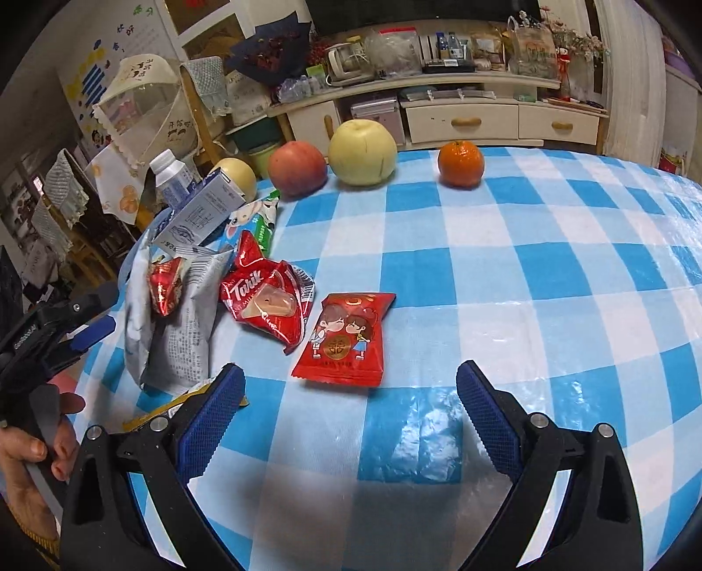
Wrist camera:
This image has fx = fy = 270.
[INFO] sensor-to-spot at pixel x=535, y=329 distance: 14.5 cm.
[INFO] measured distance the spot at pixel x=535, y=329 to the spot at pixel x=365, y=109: 120.0 cm.
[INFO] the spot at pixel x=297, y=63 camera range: 95.9 cm.
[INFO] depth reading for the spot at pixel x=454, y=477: 10.8 cm.
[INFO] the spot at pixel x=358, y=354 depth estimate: 14.2 cm.
